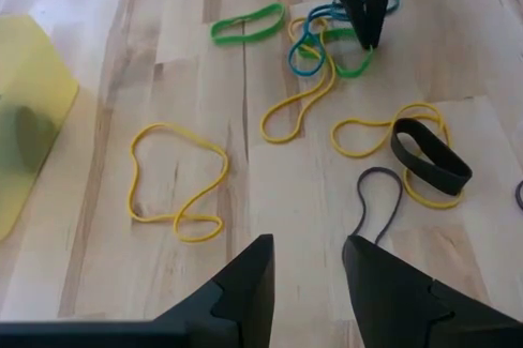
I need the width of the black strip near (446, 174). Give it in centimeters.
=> 2.5 cm
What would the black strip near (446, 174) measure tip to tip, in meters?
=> 0.058 m
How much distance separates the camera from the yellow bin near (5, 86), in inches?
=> 9.9 in
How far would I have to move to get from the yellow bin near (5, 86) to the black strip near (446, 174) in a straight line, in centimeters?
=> 31.0 cm
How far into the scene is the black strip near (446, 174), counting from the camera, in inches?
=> 8.0 in
